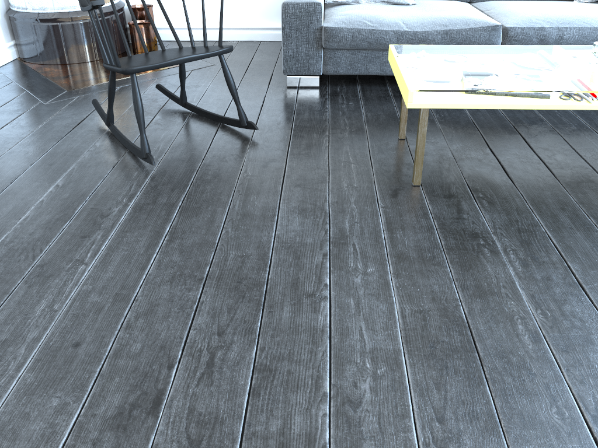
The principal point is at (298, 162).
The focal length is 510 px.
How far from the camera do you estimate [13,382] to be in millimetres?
1141

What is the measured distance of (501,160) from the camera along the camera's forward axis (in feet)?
6.89

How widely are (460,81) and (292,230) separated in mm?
9090

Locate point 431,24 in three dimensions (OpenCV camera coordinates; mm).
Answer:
(717, -745, 2775)

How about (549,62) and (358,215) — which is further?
(549,62)

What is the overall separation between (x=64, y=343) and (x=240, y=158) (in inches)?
41.5

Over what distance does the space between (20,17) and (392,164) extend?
2.67m

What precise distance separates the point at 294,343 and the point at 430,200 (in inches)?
31.9

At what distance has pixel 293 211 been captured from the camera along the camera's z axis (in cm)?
177

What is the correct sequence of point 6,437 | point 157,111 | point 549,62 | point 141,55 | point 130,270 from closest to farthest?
point 6,437
point 130,270
point 141,55
point 157,111
point 549,62

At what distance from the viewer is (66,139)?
2333mm

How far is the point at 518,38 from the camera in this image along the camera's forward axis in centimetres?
271

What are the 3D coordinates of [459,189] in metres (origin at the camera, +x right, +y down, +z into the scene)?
(0.59, 0.10, 1.89)

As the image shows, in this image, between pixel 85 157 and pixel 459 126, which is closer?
pixel 85 157

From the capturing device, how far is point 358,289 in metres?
1.40

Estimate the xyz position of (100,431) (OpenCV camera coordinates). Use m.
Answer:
(-0.40, 0.54, 1.03)

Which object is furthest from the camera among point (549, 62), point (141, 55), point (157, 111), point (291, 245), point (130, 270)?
point (549, 62)

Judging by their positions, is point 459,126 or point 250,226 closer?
point 250,226

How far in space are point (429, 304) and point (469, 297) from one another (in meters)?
0.11

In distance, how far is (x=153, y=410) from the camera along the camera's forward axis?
3.53 ft

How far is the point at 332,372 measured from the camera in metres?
1.16

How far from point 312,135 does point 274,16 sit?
1.86 meters

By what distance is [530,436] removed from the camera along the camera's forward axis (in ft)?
3.33
